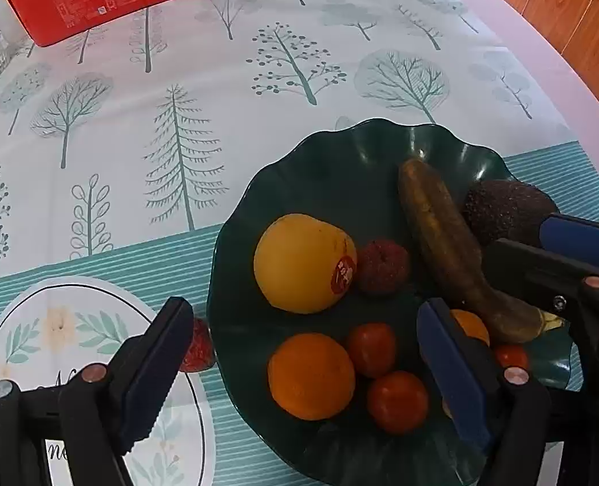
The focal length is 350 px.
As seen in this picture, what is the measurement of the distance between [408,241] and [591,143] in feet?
0.908

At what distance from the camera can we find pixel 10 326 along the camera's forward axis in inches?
7.80

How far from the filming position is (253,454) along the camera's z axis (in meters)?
0.180

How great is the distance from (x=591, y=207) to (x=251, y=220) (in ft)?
1.007

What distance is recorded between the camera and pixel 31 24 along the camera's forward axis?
0.914 ft

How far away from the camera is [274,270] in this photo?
0.575 feet

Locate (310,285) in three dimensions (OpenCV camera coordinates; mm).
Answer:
(5, 21, 173)

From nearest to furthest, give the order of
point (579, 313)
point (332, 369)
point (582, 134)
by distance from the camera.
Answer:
1. point (579, 313)
2. point (332, 369)
3. point (582, 134)

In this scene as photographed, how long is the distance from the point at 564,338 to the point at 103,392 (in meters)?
0.250

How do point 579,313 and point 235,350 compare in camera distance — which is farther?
point 235,350

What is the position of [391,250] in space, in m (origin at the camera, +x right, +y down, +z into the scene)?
(0.051, 0.004, 0.194)

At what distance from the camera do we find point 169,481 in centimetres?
17.0

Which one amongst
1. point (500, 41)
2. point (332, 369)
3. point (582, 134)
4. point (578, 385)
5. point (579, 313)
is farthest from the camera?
point (500, 41)

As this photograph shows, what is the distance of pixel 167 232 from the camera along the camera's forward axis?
232 millimetres

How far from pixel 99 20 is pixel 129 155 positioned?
250 mm

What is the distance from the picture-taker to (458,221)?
0.195m

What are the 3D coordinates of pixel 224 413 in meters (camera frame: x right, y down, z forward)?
(-0.044, 0.102, 0.190)

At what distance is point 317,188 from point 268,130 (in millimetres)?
74

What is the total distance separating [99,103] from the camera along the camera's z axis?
27.9cm

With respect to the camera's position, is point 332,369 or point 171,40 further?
point 171,40

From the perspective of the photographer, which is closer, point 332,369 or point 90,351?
point 332,369

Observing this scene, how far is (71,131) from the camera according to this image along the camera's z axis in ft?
0.874

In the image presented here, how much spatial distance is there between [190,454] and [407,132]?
0.260 m
